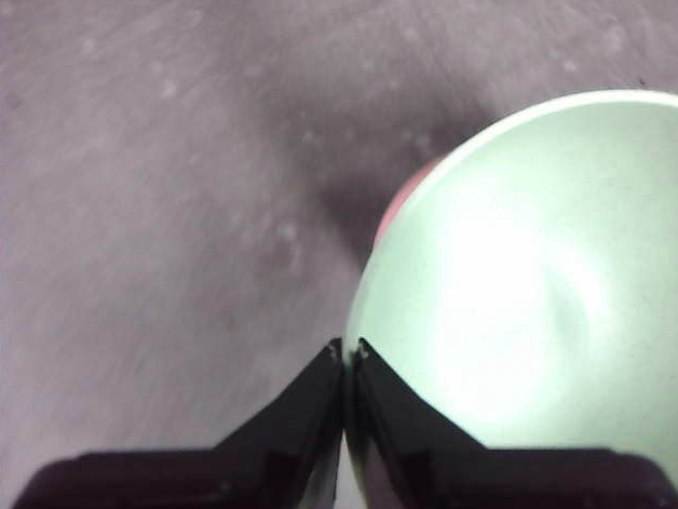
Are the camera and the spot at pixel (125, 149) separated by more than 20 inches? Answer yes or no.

No.

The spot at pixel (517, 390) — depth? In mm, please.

160 millimetres.

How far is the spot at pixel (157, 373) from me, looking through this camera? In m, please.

0.366 metres.

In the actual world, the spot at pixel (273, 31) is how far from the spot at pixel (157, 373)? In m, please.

0.284 metres.

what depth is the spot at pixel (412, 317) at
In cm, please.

14.9 centimetres.

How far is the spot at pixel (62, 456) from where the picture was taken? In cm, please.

36.3 centimetres.

